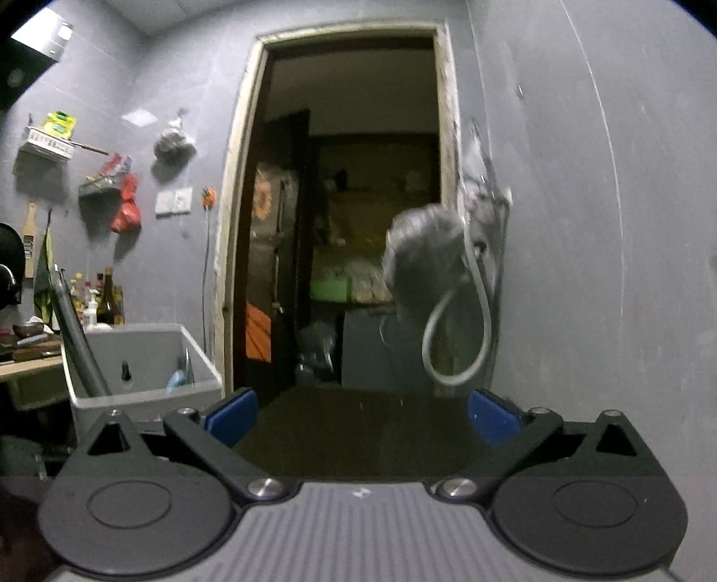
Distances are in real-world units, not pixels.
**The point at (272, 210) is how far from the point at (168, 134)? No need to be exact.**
0.89 m

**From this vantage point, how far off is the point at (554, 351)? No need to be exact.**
0.48 m

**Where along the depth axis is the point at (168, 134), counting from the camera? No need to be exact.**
0.94 m

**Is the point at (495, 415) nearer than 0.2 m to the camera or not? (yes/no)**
yes

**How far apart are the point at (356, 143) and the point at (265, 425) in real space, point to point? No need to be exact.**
2.26 m

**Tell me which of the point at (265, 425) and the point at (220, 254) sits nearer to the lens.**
the point at (265, 425)

